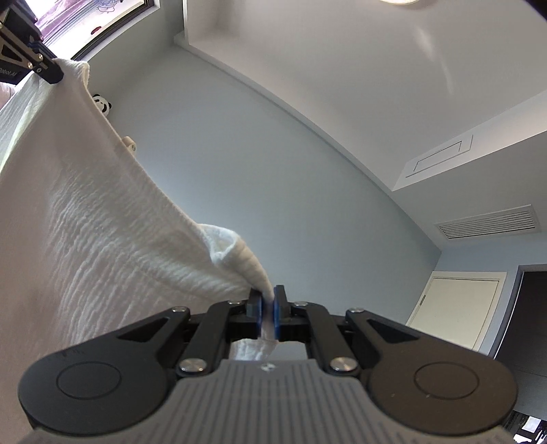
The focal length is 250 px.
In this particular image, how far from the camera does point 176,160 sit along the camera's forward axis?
179.5 centimetres

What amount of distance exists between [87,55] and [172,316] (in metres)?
2.206

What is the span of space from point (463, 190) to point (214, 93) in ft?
6.714

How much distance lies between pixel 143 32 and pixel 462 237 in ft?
10.549

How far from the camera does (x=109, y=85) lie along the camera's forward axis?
1.592 m

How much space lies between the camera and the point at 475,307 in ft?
4.545

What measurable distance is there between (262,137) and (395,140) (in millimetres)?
1091

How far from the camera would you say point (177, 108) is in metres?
1.825

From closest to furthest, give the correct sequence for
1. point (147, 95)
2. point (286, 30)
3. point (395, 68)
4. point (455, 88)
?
point (455, 88), point (395, 68), point (286, 30), point (147, 95)

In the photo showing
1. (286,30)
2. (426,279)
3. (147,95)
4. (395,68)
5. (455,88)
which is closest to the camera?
(455,88)

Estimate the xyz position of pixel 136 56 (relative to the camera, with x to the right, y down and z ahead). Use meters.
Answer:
(-1.143, -1.499, 1.607)

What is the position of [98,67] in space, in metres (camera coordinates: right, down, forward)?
(-1.335, -1.280, 1.359)

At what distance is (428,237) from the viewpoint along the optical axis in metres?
2.116

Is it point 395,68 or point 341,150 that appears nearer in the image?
point 395,68

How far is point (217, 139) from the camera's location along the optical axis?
1.863m

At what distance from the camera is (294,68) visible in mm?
1775

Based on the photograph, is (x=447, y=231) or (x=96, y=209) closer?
(x=96, y=209)

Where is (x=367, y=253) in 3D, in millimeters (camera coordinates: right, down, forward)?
(798, 188, 1994)

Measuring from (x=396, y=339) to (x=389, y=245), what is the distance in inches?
86.53

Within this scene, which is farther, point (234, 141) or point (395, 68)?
point (234, 141)

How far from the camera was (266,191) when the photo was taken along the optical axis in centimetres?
189.4

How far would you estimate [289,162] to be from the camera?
1945 mm

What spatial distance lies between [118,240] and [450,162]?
1.785 m
